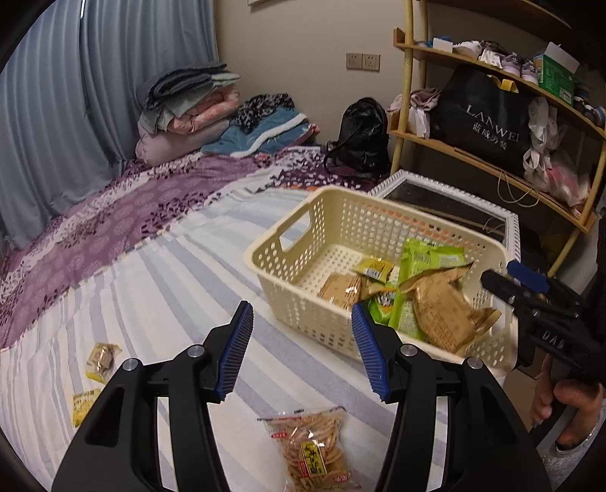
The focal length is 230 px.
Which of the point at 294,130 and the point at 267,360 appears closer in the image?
the point at 267,360

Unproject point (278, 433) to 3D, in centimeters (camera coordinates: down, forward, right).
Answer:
(18.1, 17.3, -2.2)

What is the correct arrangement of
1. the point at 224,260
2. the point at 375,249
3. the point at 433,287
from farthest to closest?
the point at 224,260 → the point at 375,249 → the point at 433,287

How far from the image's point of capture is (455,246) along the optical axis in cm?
24.3

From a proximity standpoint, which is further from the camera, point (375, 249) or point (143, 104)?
point (143, 104)

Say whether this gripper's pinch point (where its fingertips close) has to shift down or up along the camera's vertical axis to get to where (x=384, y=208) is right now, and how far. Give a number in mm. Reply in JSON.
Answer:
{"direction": "up", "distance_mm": 90}

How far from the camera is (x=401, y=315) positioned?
215 mm

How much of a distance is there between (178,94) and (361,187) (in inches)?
40.64

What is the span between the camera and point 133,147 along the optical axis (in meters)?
1.118

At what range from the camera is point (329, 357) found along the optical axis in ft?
0.811

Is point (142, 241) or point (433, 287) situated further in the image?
point (142, 241)

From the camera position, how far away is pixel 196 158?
104.8cm

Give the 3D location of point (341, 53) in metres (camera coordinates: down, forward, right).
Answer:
(-0.936, 0.814, 0.196)

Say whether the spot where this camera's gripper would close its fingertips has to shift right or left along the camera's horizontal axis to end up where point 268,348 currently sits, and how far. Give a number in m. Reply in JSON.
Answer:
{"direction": "left", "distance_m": 0.038}

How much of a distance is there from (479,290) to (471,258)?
0.166 ft

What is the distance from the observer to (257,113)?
1083mm

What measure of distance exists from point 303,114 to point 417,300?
1252 millimetres

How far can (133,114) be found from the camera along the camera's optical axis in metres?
1.026

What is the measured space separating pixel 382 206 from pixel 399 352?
0.880 ft

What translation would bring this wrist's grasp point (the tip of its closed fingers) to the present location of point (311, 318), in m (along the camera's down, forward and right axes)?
(0.038, 0.101, 0.012)

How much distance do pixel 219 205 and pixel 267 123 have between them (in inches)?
26.15

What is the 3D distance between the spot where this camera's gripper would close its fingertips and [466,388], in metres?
0.097

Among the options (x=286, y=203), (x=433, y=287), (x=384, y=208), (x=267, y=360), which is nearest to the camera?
(x=433, y=287)

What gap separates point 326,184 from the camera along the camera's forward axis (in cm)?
81.1

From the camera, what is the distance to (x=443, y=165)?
2.717 ft

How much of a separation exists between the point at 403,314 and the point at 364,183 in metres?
0.677

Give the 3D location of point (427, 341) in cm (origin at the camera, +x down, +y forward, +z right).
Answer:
(8.9, 18.6, 12.0)
